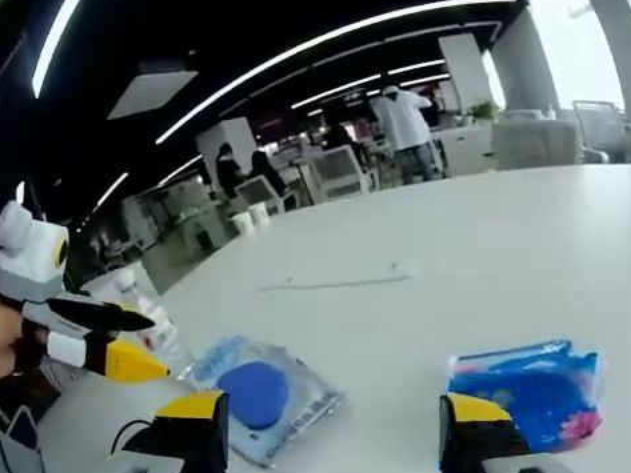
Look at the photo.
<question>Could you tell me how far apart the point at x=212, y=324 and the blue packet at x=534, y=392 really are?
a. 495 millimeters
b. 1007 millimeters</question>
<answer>a. 495 millimeters</answer>
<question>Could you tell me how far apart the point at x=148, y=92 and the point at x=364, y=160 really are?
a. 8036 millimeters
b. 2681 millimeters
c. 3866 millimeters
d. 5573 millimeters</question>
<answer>b. 2681 millimeters</answer>
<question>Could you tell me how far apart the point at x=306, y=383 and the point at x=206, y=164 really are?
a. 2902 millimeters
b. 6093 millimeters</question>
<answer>b. 6093 millimeters</answer>
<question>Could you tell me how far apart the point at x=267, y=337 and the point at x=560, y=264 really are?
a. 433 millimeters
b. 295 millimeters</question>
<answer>a. 433 millimeters</answer>
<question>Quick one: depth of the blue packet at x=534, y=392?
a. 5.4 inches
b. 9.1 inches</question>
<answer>a. 5.4 inches</answer>
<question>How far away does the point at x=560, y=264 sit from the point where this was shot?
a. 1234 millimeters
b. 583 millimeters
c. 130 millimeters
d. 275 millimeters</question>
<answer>d. 275 millimeters</answer>
